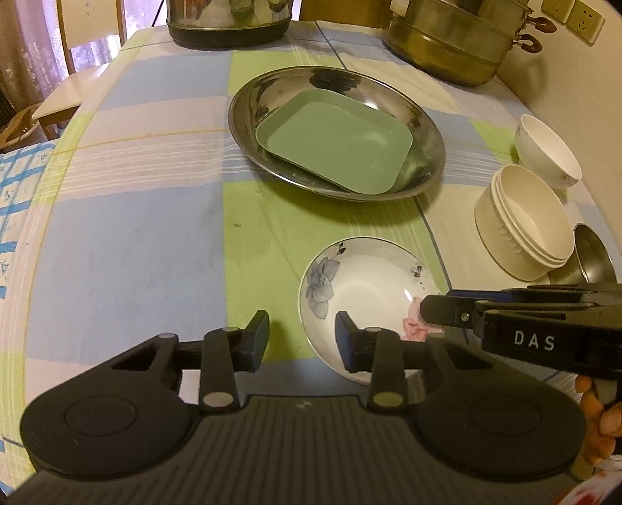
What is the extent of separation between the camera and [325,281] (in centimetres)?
19.4

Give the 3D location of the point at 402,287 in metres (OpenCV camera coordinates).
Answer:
(0.072, 0.031, 0.200)

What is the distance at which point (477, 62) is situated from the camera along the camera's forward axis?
357 millimetres

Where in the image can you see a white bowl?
(548, 152)

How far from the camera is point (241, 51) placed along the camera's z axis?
0.370 metres

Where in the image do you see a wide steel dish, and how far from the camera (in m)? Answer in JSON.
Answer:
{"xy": [235, 116], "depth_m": 0.234}

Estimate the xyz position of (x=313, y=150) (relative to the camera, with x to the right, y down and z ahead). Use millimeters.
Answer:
(10, -89, 262)

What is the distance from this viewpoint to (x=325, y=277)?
0.194 meters

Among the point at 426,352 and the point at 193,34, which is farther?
the point at 193,34

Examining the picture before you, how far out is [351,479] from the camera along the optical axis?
37 mm

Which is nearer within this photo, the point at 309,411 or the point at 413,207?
the point at 309,411

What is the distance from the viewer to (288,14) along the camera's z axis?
14.73 inches

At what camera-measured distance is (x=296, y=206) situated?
0.232 m

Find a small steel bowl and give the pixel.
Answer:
(594, 256)

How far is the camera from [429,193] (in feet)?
0.862

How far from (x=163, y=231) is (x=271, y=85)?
0.622 feet

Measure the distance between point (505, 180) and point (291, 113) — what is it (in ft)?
0.799

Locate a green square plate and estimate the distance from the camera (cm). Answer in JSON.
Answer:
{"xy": [334, 147], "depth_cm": 26.9}

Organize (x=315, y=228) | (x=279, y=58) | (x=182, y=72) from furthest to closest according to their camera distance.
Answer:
(x=279, y=58)
(x=182, y=72)
(x=315, y=228)

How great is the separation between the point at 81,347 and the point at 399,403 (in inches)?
8.03

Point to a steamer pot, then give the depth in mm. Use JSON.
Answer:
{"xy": [455, 42], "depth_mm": 338}

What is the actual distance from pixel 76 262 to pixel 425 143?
341mm
